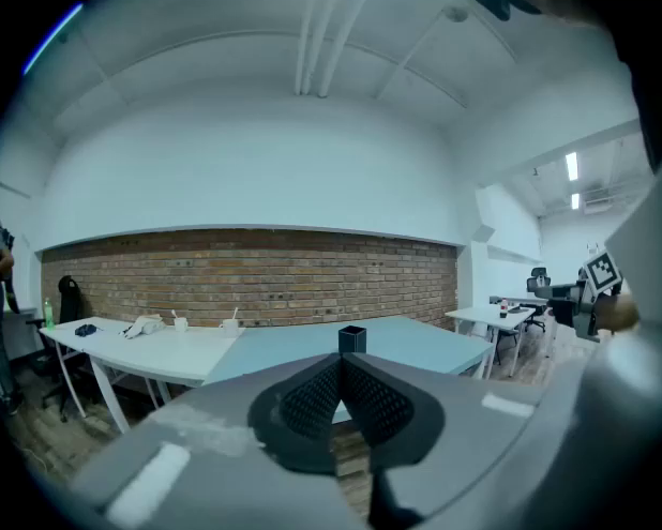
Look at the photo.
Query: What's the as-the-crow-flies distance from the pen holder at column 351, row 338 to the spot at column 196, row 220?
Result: 41.7 inches
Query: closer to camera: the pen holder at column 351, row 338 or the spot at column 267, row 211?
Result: The pen holder at column 351, row 338
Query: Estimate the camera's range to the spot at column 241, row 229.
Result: 38.1 inches
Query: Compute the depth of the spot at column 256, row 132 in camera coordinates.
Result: 35.7 inches
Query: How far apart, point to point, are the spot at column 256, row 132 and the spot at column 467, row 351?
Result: 68.6 inches
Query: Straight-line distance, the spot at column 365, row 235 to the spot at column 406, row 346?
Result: 32.5 inches
